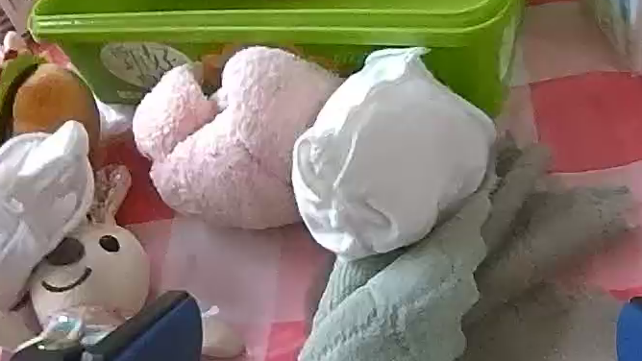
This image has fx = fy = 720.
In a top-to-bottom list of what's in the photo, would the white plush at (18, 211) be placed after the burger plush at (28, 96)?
yes
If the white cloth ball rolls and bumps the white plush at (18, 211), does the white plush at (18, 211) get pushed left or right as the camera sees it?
left
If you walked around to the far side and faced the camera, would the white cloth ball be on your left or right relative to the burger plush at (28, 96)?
left
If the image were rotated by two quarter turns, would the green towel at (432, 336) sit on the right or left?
left
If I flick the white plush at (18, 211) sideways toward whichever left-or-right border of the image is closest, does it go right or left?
left
